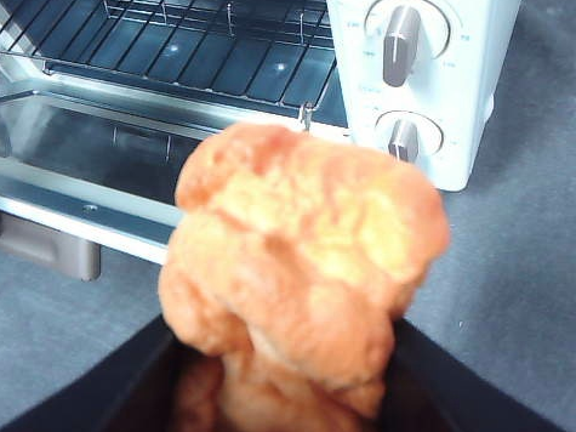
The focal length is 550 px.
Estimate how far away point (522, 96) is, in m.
0.386
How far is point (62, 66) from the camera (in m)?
0.445
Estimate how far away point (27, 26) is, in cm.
41.9
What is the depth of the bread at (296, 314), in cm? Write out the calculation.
True size ≈ 4.5 cm
Opposite edges: (159, 288), (394, 334)
Apparent size = √((394 - 159)² + (334 - 288)²) = 239 px
Depth = focal length · true size / apparent size = 550 · 4.5 / 239 = 10.4 cm
